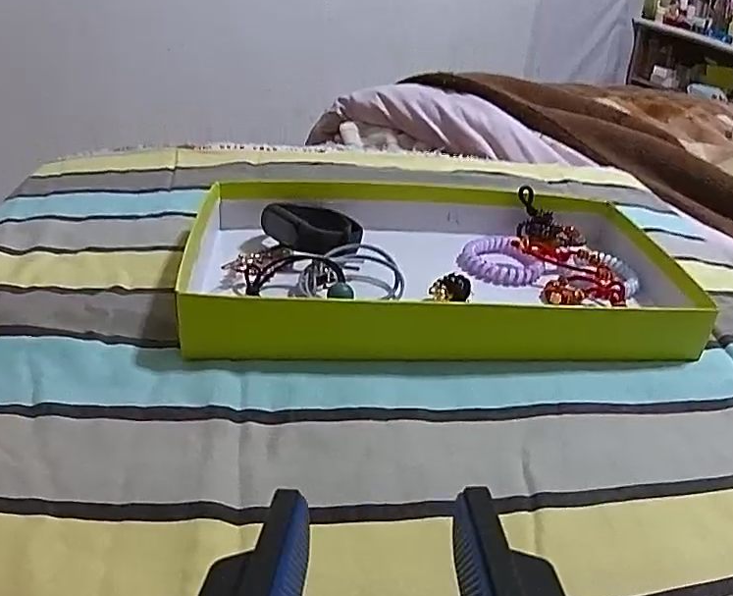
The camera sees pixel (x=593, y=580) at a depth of 0.179 metres.
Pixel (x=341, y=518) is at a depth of 0.200 metres.
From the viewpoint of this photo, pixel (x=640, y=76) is 2.287 metres away.
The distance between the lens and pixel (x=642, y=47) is 2.241 metres.
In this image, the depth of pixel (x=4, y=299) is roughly 0.295 metres.
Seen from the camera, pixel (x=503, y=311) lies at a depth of 0.269 metres.
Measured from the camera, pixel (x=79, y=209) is 0.408 metres away.
